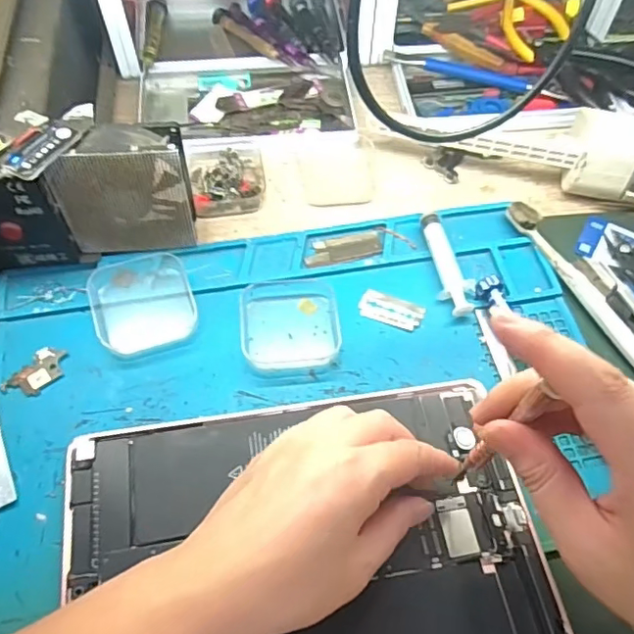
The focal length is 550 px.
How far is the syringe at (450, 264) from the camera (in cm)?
38.1
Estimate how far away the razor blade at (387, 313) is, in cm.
37.1
